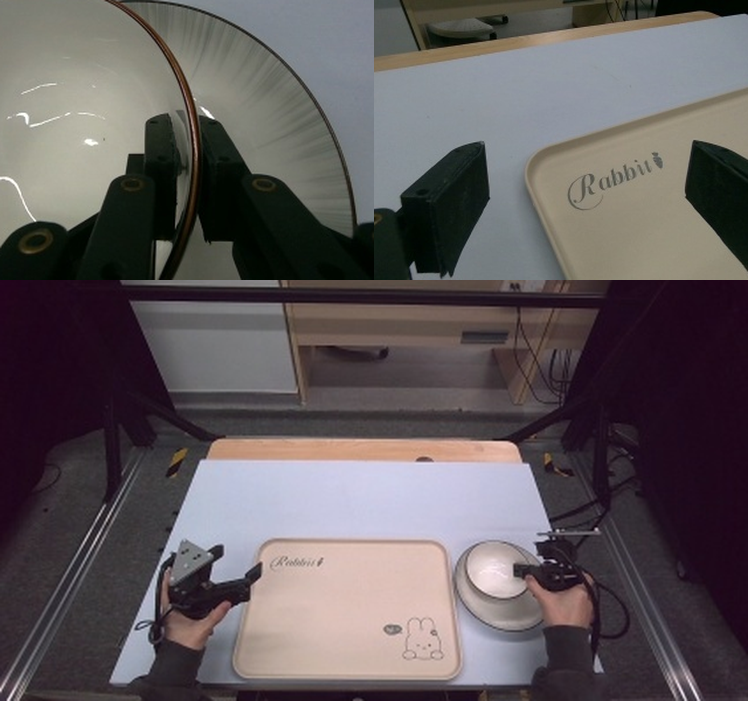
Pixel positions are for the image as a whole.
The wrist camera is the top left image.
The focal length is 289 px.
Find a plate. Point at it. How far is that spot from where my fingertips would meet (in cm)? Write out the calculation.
Where the fingertips would meet: at (178, 137), depth ≈ 11.2 cm
Plate: at (280, 114), depth ≈ 12.3 cm
Forward = object depth - fingertip depth = 12.3 - 11.2 = 1.1 cm
Right of the fingertips ≈ 4.4 cm
Down from the fingertips ≈ -0.9 cm
Straight-line distance = √(forward² + right² + down²) = √(1.1² + 4.4² + (-0.9)²) = 4.6 cm
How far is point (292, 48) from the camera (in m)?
0.143
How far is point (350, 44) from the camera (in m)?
0.138
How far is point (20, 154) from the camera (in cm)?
15.1
